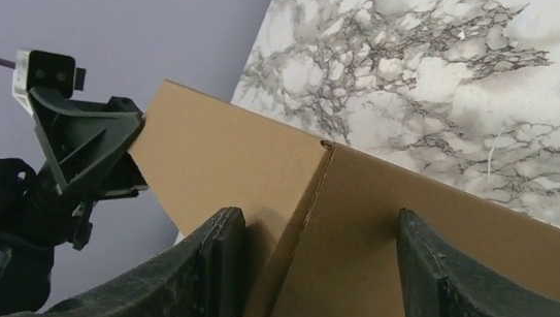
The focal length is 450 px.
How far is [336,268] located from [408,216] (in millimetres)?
28

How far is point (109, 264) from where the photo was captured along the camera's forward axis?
79.6 cm

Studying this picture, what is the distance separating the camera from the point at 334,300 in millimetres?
139

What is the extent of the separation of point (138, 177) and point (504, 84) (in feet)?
1.04

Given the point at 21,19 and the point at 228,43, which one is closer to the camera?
the point at 21,19

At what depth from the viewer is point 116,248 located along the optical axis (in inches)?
31.25

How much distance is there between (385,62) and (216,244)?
35.9 cm

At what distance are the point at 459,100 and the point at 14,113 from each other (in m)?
0.63

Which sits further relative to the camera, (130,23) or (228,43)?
(228,43)

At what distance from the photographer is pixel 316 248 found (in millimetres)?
131

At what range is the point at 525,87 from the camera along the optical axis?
0.28 meters

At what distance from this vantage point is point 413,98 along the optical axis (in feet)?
1.24

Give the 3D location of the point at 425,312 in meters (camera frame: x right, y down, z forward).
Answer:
(0.029, 0.031, 0.086)

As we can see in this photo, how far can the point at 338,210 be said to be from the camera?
132mm

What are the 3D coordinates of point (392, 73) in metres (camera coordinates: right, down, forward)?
(0.107, -0.080, 0.415)

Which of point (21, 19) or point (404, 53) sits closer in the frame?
point (404, 53)

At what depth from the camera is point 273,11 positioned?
732mm
